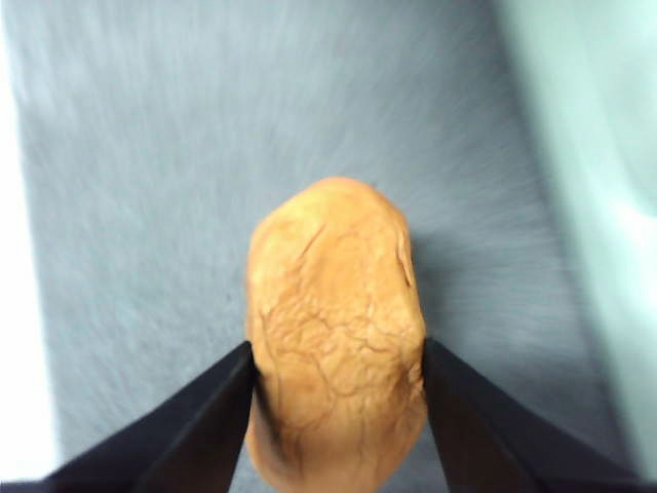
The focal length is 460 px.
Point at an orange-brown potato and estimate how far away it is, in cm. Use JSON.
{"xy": [336, 324], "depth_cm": 11.5}
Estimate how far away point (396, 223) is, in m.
0.126
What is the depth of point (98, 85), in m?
0.209
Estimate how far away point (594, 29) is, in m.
0.135
